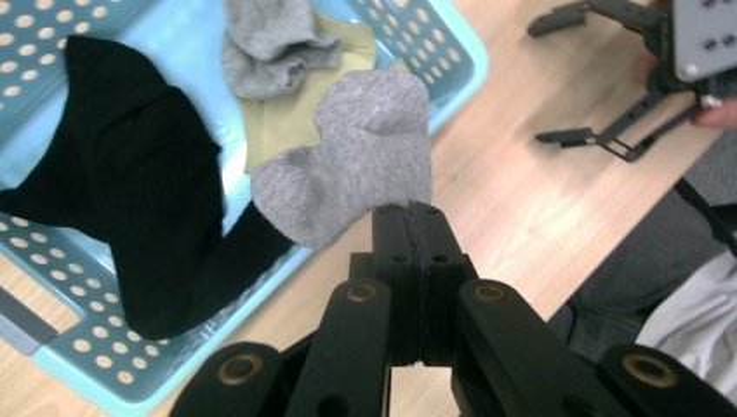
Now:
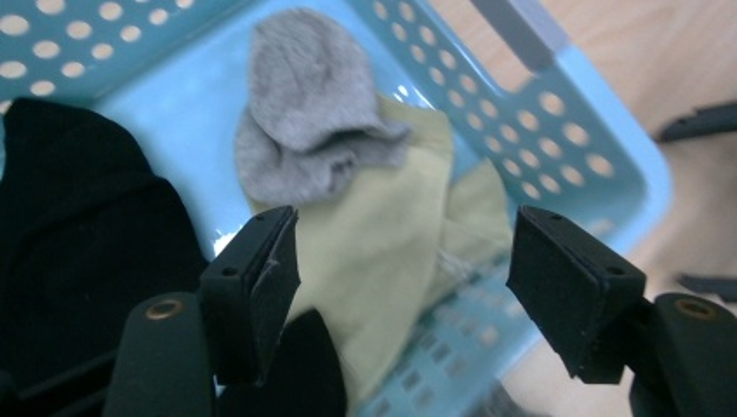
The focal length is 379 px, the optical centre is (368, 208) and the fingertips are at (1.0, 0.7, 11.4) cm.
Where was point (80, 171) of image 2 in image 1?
[120, 85]
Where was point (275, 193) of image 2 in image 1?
[253, 91]
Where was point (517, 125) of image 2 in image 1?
[410, 32]
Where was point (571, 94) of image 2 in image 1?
[429, 8]
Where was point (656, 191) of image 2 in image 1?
[478, 68]
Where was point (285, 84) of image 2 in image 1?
[251, 12]
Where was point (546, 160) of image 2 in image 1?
[430, 55]
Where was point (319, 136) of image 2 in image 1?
[277, 49]
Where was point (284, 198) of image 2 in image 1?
[259, 94]
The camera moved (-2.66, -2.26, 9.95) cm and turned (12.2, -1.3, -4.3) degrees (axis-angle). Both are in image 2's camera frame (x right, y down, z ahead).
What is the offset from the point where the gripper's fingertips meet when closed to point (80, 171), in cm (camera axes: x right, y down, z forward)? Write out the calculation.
In image 1: (120, 85)
Lens distortion: small
Without the rotation = (120, 85) rotated by (-12.2, 1.3, 4.3) degrees = (150, 154)
Shift in x = 150 − 80 = 70 px
Pixels from centre = 150 − 368 = -218 px
Depth = (focal length × move right − pixels from centre × move ahead) / shift = (379 × (-2.66) − (-218) × 9.95) / 70 = (-1008.14 − (-2169.1)) / 70 = 1160.96 / 70 = 16.6 cm
Right of the camera ≈ -12.8 cm
Down from the camera ≈ -1.7 cm
Offset = (right, down, depth) − fingertips = (-12.8, -1.7, 16.6) − (1.0, 0.7, 11.4) = (-13.8, -2.4, 5.2) cm
Would the fingertips close on that exact spot? no
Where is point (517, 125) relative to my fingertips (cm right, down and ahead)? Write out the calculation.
In image 1: (410, 32)
Lens distortion: small
Without the rotation = (410, 32) rotated by (-12.2, 1.3, 4.3) degrees = (425, 126)
Shift in x = 425 − 517 = -92 px
Pixels from centre = 425 − 368 = 57 px
Depth = (focal length × move right − pixels from centre × move ahead) / shift = (379 × (-2.66) − 57 × 9.95) / (-92) = (-1008.14 − 567.15) / (-92) = -1575.29 / (-92) = 17.1 cm
Right of the camera = (x − centre x) × depth / focal length = (517 − 368) × 17.1 / 379 = 6.7 cm
Down from the camera = (y − centre y) × depth / focal length = (125 − 208) × 17.1 / 379 = -3.7 cm
Offset = (right, down, depth) − fingertips = (6.7, -3.7, 17.1) − (1.0, 0.7, 11.4) = (5.7, -4.4, 5.7) cm
Would the fingertips close on that exact spot? no
